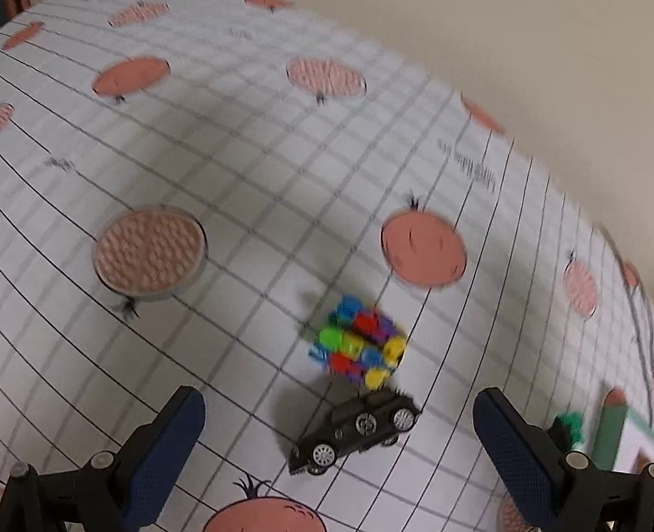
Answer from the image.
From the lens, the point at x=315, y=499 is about 5.5 in away.
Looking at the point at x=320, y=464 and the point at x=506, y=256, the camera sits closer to the point at x=320, y=464.
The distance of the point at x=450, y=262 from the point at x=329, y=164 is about 4.1 in.
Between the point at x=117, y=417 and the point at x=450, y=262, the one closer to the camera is the point at x=117, y=417.
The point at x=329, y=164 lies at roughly 8.6 in from the camera.
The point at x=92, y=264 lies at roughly 6.1 in from the camera.
